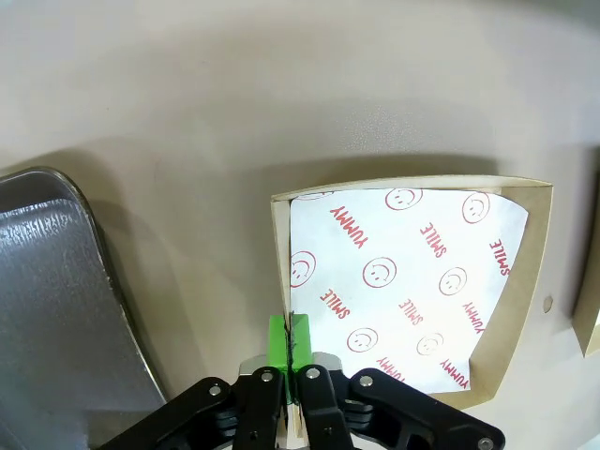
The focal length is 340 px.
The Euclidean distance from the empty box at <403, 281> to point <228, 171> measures 3.9 inches.
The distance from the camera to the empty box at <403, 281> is 6.3 inches.
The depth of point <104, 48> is 4.9 inches.
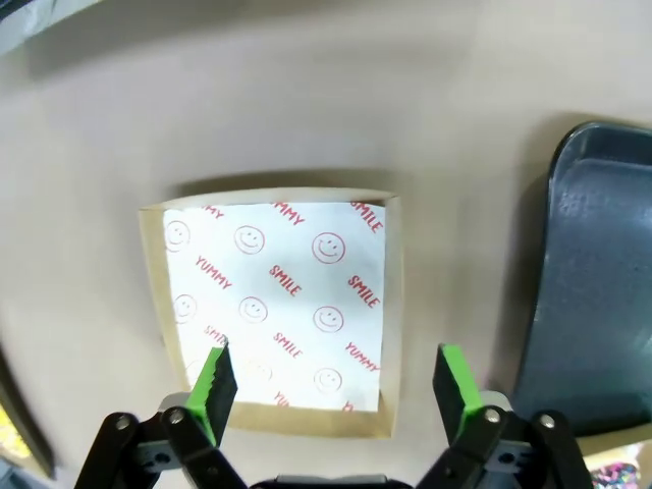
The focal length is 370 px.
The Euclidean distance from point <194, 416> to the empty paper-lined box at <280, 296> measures 4.7 inches.
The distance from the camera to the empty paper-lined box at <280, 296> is 8.3 inches.
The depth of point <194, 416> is 3.7 inches.
